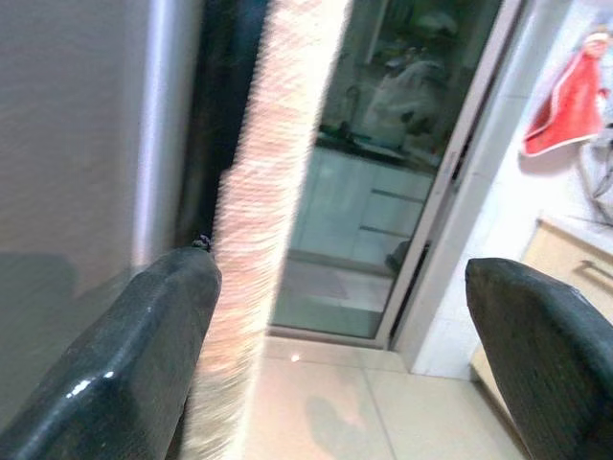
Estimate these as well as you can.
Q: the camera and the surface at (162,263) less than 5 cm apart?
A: no
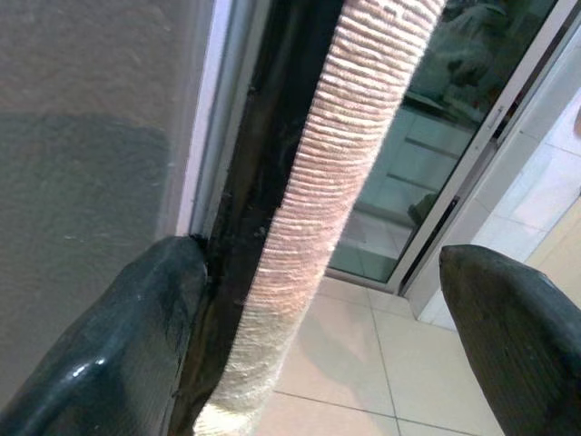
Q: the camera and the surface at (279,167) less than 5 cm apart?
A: no
